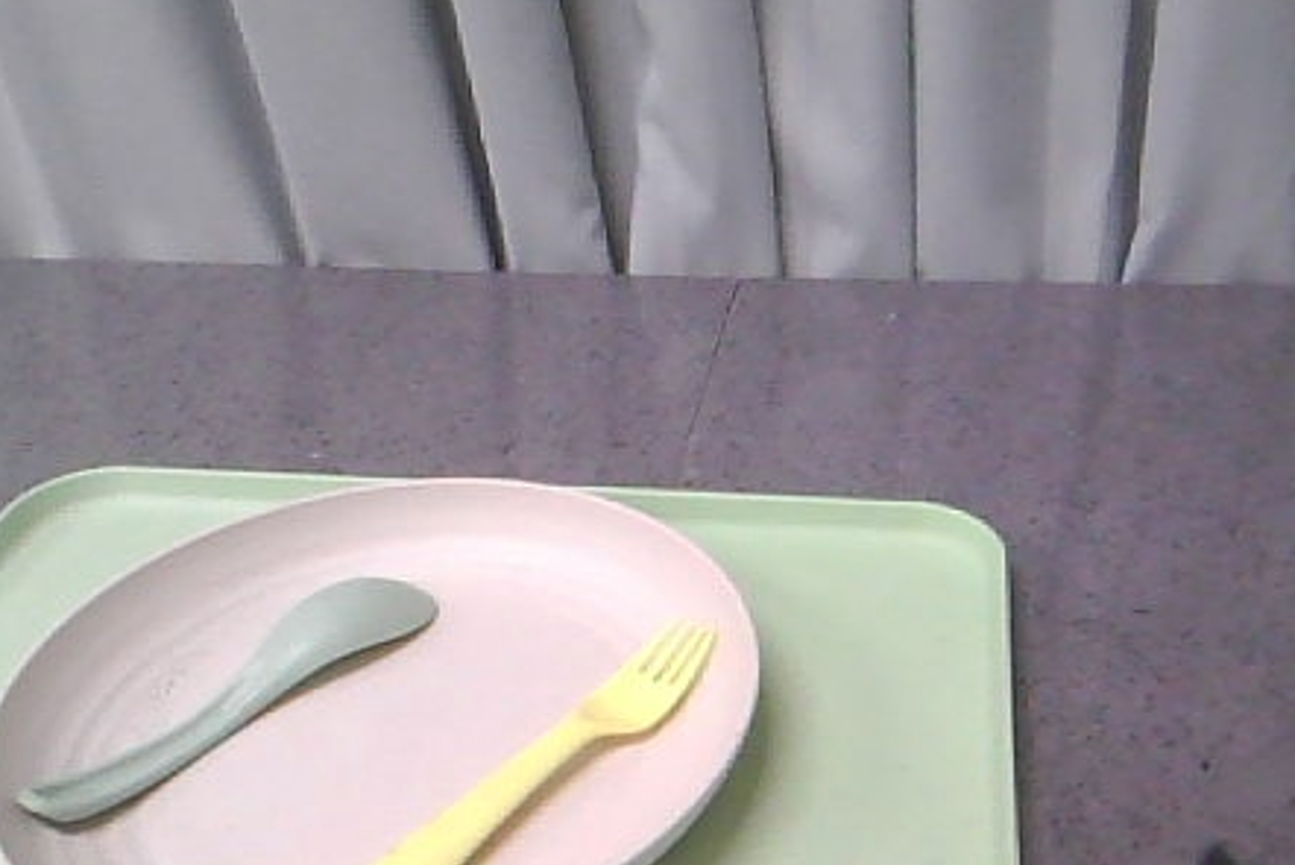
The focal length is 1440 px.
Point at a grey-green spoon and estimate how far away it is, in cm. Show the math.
Location: (355, 614)
Edge pixels: (28, 811), (411, 585)
Span in pixels = √((411 - 28)² + (811 - 585)²) = 445 px
True span ≈ 13.6 cm
Depth = focal length × true span / span in pixels = 1440 × 13.6 / 445 = 44.0 cm
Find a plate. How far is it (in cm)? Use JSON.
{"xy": [555, 582], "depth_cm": 50.1}
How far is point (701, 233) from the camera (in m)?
0.731
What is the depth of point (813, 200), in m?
0.717
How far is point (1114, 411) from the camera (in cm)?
60.9
